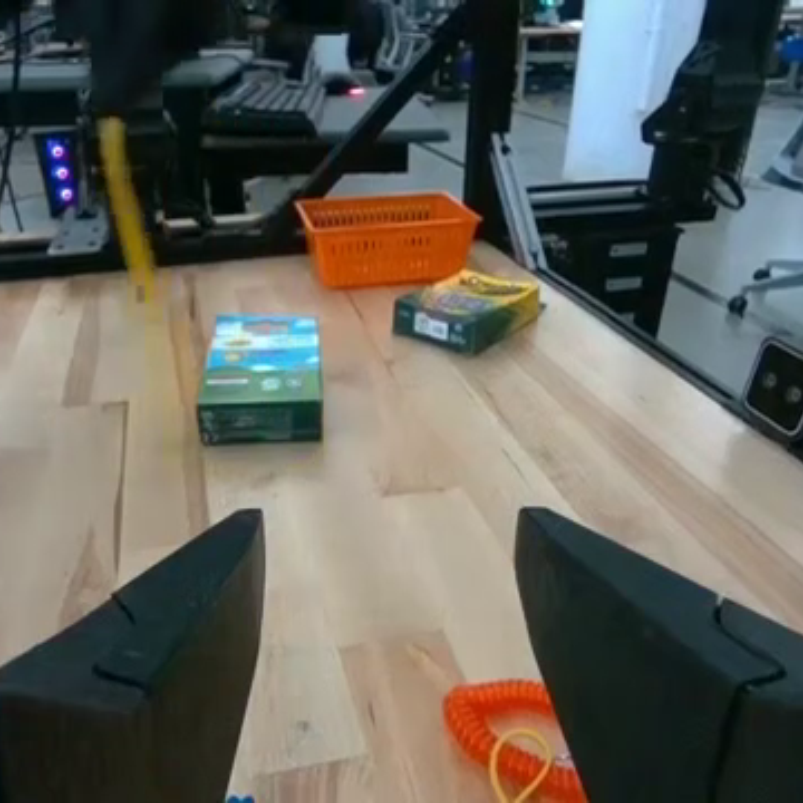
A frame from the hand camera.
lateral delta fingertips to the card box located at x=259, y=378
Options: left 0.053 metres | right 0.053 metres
left 0.053 metres
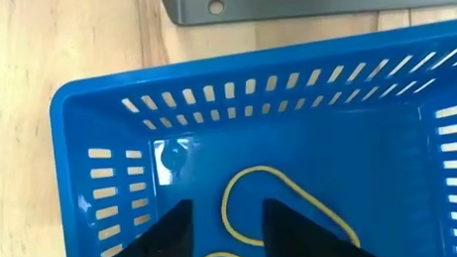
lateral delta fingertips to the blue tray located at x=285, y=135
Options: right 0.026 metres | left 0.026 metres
right 0.026 metres
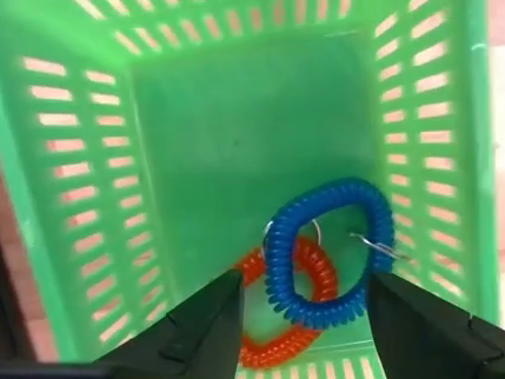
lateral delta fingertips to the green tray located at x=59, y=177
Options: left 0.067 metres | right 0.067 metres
left 0.067 metres
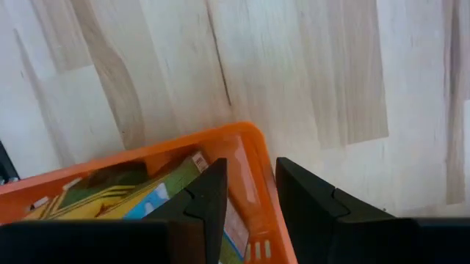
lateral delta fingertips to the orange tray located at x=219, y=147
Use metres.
Left 0.020 metres
